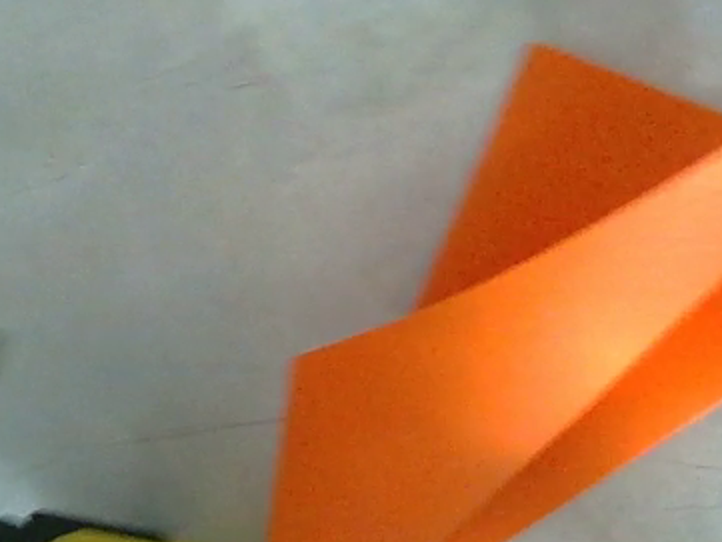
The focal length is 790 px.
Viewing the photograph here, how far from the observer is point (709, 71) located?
14.6 cm

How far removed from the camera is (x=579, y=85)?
156mm

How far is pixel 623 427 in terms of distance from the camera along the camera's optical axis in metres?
0.16

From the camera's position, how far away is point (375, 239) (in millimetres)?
181

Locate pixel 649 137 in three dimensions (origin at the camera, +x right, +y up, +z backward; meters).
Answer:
(0.053, 0.024, -0.151)

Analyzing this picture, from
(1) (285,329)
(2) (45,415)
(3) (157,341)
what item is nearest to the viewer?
(1) (285,329)

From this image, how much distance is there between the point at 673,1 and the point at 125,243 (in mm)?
147

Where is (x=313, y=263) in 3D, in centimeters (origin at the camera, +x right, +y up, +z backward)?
(-1.2, 0.2, -19.0)

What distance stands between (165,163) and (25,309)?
0.249ft

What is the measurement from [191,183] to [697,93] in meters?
0.12

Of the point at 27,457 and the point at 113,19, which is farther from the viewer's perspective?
the point at 27,457

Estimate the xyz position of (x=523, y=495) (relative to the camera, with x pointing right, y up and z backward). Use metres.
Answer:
(0.035, -0.049, -0.170)

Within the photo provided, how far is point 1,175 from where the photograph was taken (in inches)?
9.47

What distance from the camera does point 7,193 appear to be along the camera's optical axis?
24.0 centimetres

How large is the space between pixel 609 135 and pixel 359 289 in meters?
0.06

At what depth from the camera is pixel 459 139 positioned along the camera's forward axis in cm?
16.9

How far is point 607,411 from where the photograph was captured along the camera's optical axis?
0.16 m

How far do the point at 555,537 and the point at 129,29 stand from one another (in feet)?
0.54

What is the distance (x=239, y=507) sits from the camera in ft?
0.69

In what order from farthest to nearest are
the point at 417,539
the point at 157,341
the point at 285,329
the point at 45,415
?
1. the point at 45,415
2. the point at 157,341
3. the point at 285,329
4. the point at 417,539

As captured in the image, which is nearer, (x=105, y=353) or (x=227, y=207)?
(x=227, y=207)

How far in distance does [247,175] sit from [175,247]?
0.102ft

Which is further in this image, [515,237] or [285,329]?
[285,329]
